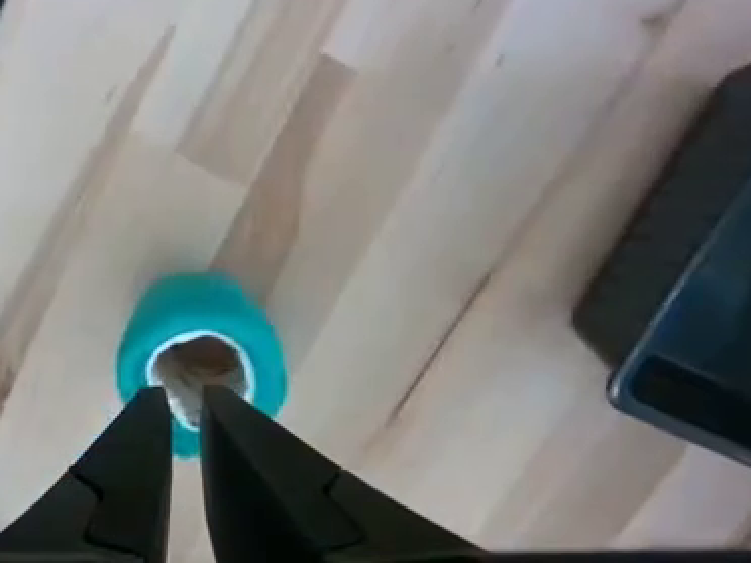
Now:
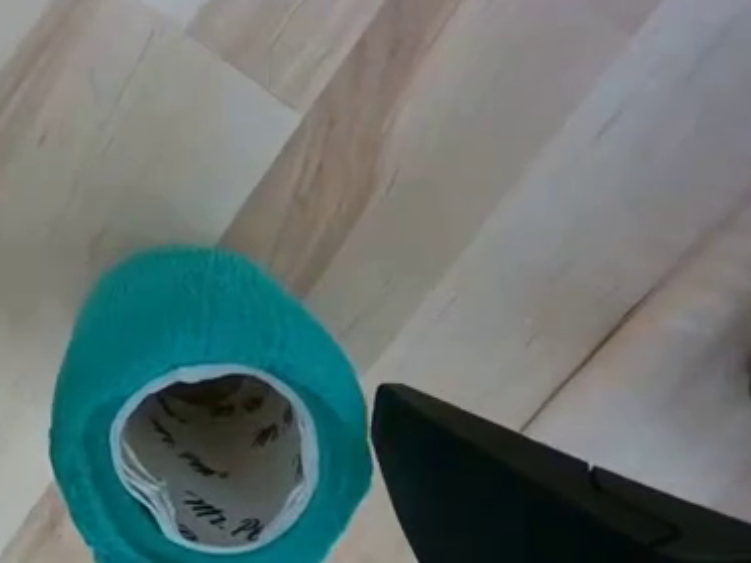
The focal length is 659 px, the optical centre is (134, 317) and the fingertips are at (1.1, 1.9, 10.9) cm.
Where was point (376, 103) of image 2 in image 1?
[292, 178]
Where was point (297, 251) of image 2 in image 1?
[259, 266]
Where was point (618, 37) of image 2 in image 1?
[432, 121]
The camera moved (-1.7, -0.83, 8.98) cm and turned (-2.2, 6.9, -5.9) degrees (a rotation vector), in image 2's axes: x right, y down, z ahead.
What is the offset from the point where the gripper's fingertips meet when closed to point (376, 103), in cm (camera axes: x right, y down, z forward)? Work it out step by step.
Same point in image 1: (292, 178)
Lens distortion: small
With the camera's turn undone = (292, 178) rotated by (2.2, -6.9, 5.9) degrees = (226, 168)
Shift in x = 226 - 376 = -150 px
Pixels from centre = 226 - 134 = 92 px
Depth = (focal length · move right - pixels from centre · move ahead) / shift = (659 · (-1.7) - 92 · 8.98) / (-150) = (-1120.3 - 826.16) / (-150) = -1946.46 / (-150) = 13.0 cm
Right of the camera = (x - centre x) · depth / focal length = (376 - 134) · 13.0 / 659 = 4.8 cm
Down from the camera = (y - centre y) · depth / focal length = (103 - 317) · 13.0 / 659 = -4.2 cm
Offset = (right, down, depth) - fingertips = (4.8, -4.2, 13.0) - (1.1, 1.9, 10.9) = (3.7, -6.1, 2.1) cm
Would closing now pinch that exact spot? no
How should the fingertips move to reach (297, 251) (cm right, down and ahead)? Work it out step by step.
Same point in image 1: (259, 266)
Lens distortion: small
With the camera's turn undone = (259, 266) rotated by (2.2, -6.9, 5.9) degrees = (184, 250)
Shift in x = 184 - 297 = -113 px
Pixels from centre = 184 - 134 = 50 px
Depth = (focal length · move right - pixels from centre · move ahead) / shift = (659 · (-1.7) - 50 · 8.98) / (-113) = (-1120.3 - 449) / (-113) = -1569.3 / (-113) = 13.9 cm
Right of the camera = (x - centre x) · depth / focal length = (297 - 134) · 13.9 / 659 = 3.4 cm
Down from the camera = (y - centre y) · depth / focal length = (251 - 317) · 13.9 / 659 = -1.4 cm
Offset = (right, down, depth) - fingertips = (3.4, -1.4, 13.9) - (1.1, 1.9, 10.9) = (2.3, -3.3, 3.0) cm
Would closing now pinch that exact spot? no
